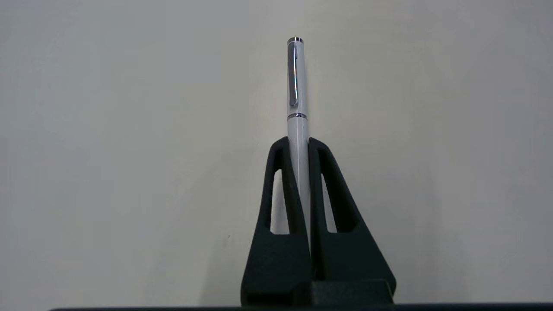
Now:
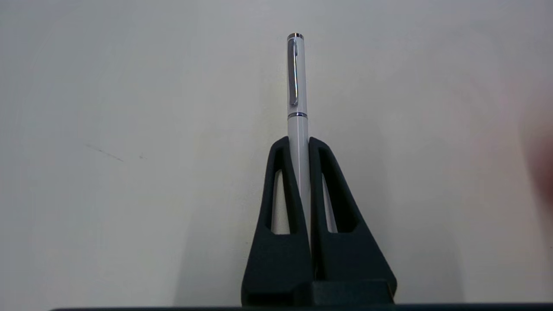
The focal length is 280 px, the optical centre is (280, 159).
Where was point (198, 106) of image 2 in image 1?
out of view
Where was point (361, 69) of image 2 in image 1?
out of view
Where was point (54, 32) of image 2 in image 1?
out of view
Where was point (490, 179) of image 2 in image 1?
out of view
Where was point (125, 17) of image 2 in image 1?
out of view
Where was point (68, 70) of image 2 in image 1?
out of view
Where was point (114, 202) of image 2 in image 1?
out of view
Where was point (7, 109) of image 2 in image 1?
out of view
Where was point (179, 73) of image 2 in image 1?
out of view
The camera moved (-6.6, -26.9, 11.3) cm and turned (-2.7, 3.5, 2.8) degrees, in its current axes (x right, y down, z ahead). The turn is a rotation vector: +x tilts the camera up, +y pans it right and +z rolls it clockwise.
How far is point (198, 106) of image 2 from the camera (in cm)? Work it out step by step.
Same point in image 1: out of view, so can't triangulate
Depth ≈ 13.6 cm
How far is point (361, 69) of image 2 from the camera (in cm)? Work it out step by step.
Same point in image 1: out of view, so can't triangulate
Depth ≈ 14.3 cm
